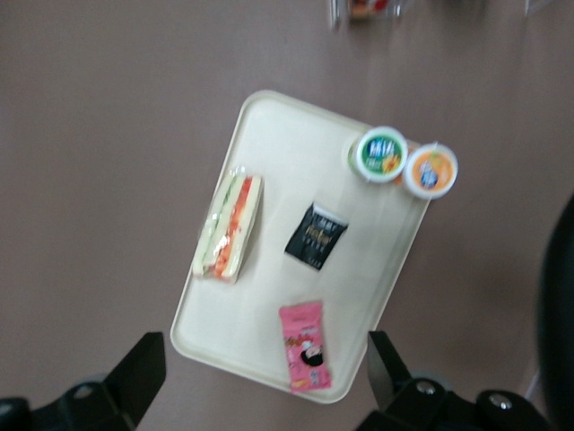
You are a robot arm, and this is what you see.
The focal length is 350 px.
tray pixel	(269, 135)
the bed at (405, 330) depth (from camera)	not in this picture
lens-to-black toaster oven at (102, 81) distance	not in frame
